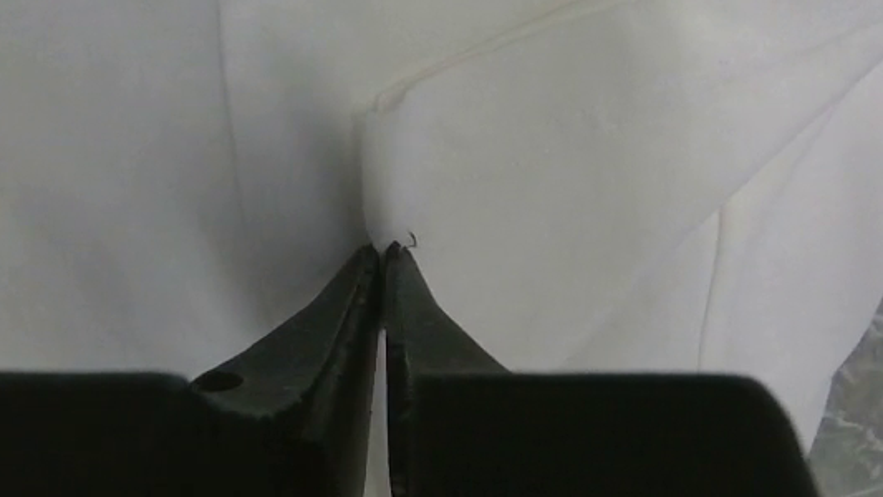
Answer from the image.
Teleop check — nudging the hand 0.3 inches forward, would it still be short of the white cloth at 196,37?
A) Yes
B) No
A
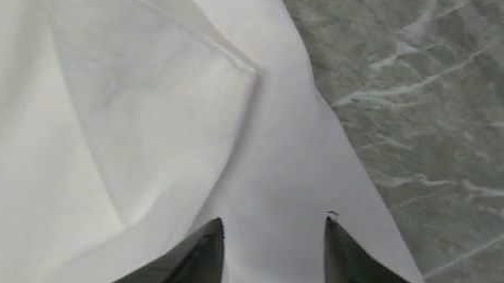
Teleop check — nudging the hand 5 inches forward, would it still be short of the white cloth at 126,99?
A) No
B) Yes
A
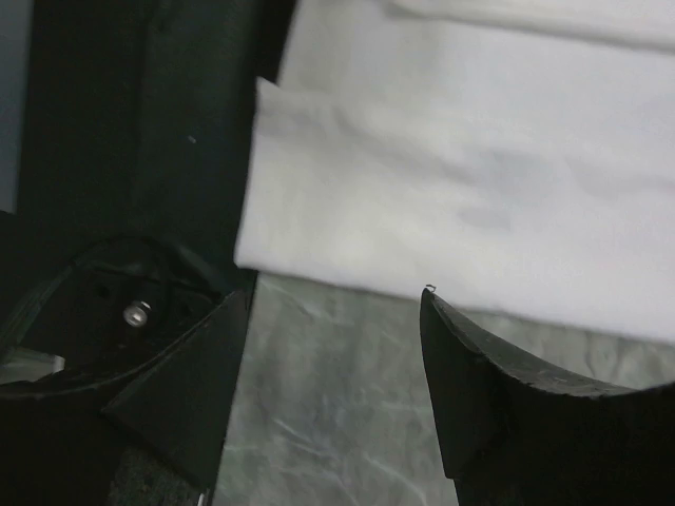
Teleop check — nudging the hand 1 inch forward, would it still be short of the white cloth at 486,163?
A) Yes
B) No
A
